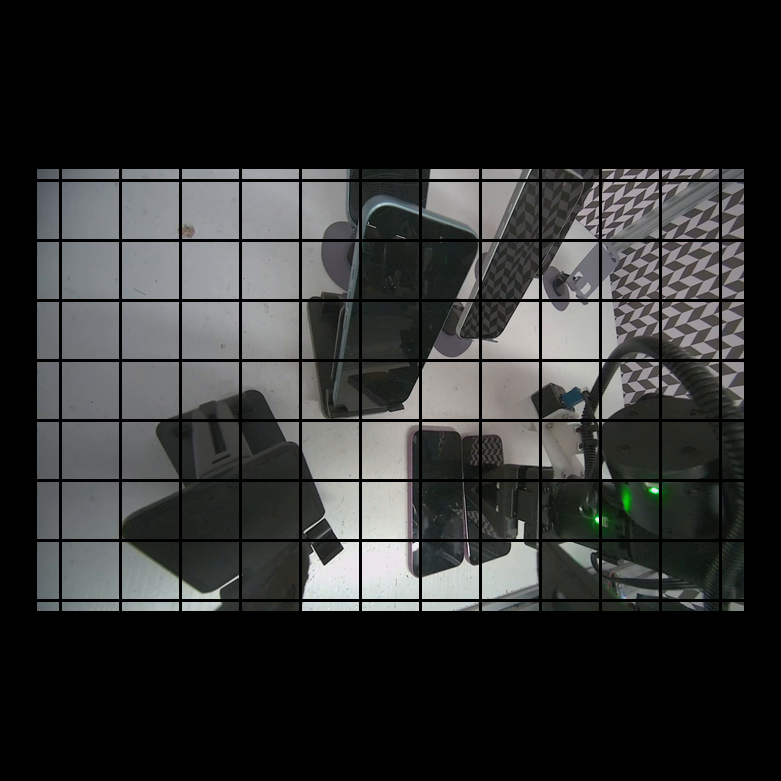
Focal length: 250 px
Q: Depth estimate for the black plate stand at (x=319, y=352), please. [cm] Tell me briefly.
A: About 24.1 centimetres.
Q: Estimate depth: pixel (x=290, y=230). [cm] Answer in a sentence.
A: It's 25.1 centimetres away.
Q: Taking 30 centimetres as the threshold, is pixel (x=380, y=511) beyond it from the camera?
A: no
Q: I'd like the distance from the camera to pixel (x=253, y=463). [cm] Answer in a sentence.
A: I'd say 11.6 centimetres.
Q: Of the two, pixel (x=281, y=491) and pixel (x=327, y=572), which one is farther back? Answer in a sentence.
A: That's pixel (x=327, y=572).
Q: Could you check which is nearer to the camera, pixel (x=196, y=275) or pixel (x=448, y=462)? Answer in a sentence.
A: I'd say pixel (x=196, y=275).
